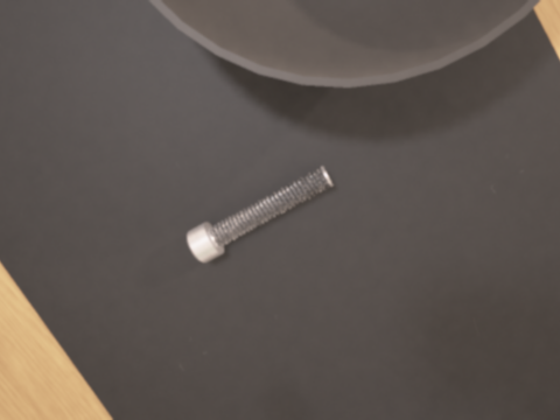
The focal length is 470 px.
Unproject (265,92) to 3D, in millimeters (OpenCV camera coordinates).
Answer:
(-7, -60, 241)

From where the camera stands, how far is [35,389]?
281 mm

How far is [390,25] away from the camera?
210mm

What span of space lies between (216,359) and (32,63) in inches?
7.32

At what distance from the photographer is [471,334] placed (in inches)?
9.94

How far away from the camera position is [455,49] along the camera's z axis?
0.167m

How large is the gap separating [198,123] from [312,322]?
0.405 feet

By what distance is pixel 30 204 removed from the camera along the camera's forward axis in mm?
261

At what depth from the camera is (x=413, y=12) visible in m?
0.209

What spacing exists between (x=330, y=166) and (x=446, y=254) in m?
0.077

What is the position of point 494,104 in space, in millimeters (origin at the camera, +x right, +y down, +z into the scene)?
(107, -53, 232)

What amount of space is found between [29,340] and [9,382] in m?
0.030

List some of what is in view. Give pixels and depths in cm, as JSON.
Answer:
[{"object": "bolt", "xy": [215, 237], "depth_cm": 24.1}]

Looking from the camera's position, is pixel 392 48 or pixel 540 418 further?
pixel 540 418

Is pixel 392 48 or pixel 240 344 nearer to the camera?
pixel 392 48

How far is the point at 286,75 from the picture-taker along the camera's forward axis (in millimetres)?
172

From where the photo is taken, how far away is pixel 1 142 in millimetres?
257
